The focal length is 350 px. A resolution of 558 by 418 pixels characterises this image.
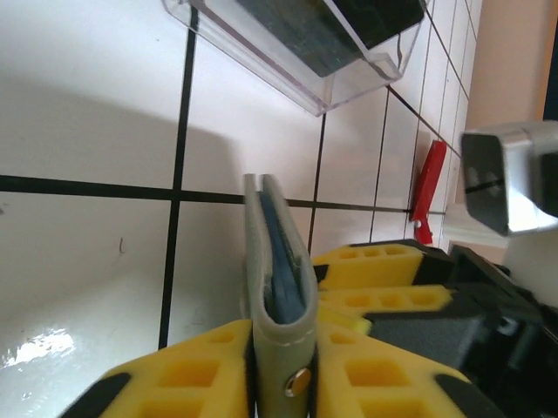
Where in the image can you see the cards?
(349, 17)

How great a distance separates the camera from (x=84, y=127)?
96 mm

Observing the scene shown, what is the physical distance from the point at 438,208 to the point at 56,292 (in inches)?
19.48

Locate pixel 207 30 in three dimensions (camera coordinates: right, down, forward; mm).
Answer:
(-26, -66, 126)

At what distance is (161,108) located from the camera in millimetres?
115

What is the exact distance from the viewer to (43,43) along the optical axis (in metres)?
0.09

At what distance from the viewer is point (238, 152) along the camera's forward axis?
14.7cm

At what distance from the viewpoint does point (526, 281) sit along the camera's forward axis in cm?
15.2

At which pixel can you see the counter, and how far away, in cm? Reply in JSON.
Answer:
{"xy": [87, 113], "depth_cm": 9.6}

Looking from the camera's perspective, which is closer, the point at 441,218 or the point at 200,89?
the point at 200,89

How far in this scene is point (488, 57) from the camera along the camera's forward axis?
2.071ft

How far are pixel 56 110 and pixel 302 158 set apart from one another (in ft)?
0.40

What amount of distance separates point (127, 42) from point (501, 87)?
708 millimetres

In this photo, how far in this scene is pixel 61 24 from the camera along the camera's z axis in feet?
0.29

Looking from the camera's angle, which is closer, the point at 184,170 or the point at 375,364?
the point at 375,364

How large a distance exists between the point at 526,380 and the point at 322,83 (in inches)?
6.02

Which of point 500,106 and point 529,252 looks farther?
point 500,106

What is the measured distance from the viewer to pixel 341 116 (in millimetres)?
219

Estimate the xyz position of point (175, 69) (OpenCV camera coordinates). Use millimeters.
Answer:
(-35, -49, 117)
